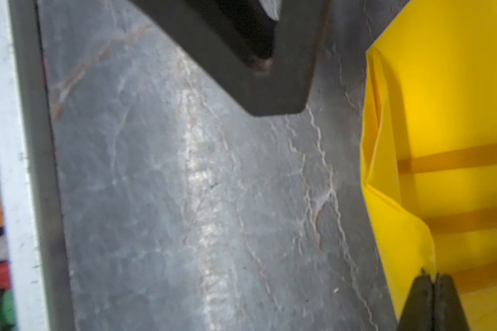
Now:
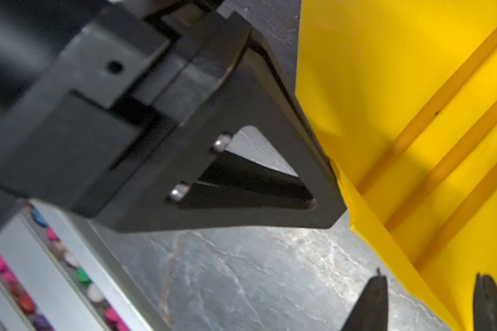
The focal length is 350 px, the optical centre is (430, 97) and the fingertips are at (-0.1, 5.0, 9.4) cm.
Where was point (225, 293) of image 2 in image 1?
[161, 140]
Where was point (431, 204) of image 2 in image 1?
[466, 240]
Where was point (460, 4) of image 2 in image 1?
out of view
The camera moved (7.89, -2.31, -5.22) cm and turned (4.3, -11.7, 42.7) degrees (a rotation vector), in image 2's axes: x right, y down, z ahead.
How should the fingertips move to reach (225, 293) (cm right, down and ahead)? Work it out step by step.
In image 1: (161, 140)
Lens distortion: small
Without the rotation = (161, 140) rotated by (-4.3, 11.7, -42.7) degrees = (347, 294)
Shift in x = 347 - 225 = 122 px
Pixels from centre = 347 - 430 = -83 px
Depth = (focal length * move right - pixels from centre * move ahead) / shift = (350 * 7.89 - (-83) * (-5.22)) / 122 = (2761.5 - 433.26) / 122 = 2328.24 / 122 = 19.1 cm
Right of the camera ≈ -11.3 cm
Down from the camera ≈ 10.1 cm
From the fingertips = (right, down, depth) - fingertips = (-11.3, 10.1, 19.1) - (-0.1, 5.0, 9.4) = (-11.2, 5.1, 9.7) cm
If I closed now, would that point be between the fingertips? no
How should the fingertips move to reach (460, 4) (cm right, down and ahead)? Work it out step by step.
In image 1: out of view, so can't triangulate
Depth by eye ≈ 21.4 cm
Right of the camera ≈ 1.9 cm
Down from the camera ≈ -5.3 cm
From the fingertips = (right, down, depth) - fingertips = (1.9, -5.3, 21.4) - (-0.1, 5.0, 9.4) = (2.0, -10.3, 12.0) cm
If I closed now, would that point be between the fingertips? no
